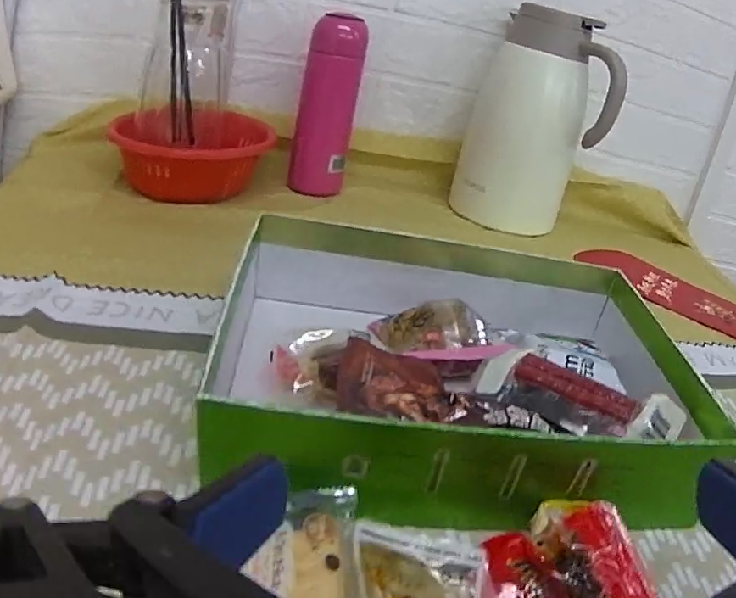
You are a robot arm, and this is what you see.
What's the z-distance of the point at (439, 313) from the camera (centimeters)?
The point at (439, 313) sits about 40.8 cm away.

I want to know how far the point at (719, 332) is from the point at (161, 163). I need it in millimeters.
approx 570 mm

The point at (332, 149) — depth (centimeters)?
About 67.3 cm.

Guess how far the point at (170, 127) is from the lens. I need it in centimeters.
Maybe 60.2 cm.

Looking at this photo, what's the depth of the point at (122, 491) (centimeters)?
Roughly 28.9 cm.

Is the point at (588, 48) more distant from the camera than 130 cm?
no

